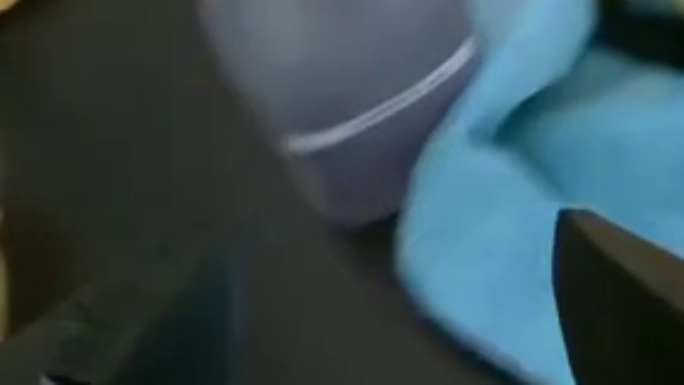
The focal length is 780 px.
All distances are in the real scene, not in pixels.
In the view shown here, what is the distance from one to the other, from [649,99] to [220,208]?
0.670 feet

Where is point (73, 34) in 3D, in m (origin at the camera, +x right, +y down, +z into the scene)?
(-0.159, -0.093, 0.452)

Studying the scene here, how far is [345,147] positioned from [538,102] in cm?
9.7

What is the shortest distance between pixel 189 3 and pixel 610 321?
0.391m

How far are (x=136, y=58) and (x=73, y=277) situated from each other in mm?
126

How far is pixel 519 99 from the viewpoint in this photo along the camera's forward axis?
305 mm

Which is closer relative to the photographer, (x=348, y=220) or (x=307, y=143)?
(x=307, y=143)

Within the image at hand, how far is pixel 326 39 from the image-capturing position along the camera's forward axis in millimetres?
249

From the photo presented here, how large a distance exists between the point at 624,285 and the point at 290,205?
30.1cm

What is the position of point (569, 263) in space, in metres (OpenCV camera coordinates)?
(0.029, 0.009, 0.101)

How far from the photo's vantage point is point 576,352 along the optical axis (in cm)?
10.0

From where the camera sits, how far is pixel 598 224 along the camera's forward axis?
100mm

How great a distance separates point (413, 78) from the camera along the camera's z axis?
0.272 meters

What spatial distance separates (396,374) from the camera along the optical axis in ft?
1.130

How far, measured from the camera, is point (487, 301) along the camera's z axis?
1.015 ft

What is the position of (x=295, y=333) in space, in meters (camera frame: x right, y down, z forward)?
(-0.021, 0.062, 0.360)

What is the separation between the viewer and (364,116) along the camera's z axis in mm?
276

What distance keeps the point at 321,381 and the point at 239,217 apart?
88 mm

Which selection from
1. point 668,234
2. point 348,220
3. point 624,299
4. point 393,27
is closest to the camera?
point 624,299

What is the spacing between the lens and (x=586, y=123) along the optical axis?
31.6cm

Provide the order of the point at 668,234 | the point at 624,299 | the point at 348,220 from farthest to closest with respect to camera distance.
the point at 348,220, the point at 668,234, the point at 624,299

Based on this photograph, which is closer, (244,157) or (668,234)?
(668,234)

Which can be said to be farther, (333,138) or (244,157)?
(244,157)
